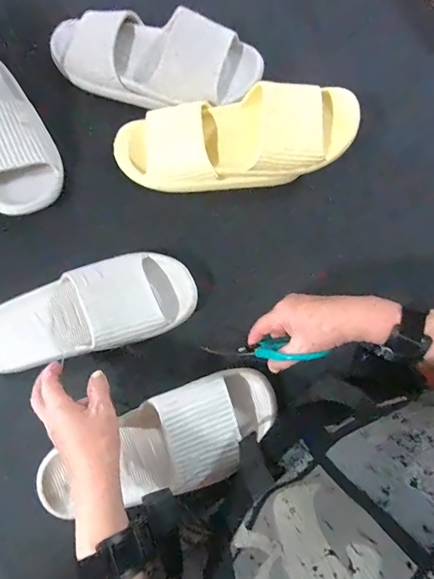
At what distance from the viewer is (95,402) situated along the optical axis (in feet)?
1.308

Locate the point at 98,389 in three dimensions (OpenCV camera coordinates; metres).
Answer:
(-0.123, 0.104, 0.415)

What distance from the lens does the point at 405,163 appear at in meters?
0.944

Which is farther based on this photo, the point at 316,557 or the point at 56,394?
the point at 56,394

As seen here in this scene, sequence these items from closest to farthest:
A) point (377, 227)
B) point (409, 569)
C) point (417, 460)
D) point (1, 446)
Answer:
point (409, 569), point (417, 460), point (1, 446), point (377, 227)

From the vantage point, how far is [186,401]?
455 mm

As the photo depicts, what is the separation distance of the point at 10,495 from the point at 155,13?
3.309 feet

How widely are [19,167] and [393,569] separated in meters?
0.560

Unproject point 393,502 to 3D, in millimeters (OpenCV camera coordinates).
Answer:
(99, 120, 224)

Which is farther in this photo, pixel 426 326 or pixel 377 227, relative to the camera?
pixel 377 227

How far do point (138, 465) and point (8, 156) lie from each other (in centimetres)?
42.0

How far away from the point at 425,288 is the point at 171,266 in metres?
0.830

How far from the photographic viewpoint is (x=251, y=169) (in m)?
0.541

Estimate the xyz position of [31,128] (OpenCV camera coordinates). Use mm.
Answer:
(-252, -218, 540)

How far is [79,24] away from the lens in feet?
1.942

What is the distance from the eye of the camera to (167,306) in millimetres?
505

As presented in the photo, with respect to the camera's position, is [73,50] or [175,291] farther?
[73,50]

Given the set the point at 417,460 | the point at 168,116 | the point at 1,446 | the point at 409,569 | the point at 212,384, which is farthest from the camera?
the point at 1,446

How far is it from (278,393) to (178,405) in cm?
13.1

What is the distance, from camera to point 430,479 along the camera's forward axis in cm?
22.2

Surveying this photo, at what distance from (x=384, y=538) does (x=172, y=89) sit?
1.843ft

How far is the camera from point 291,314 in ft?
1.387

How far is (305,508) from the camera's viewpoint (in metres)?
0.255
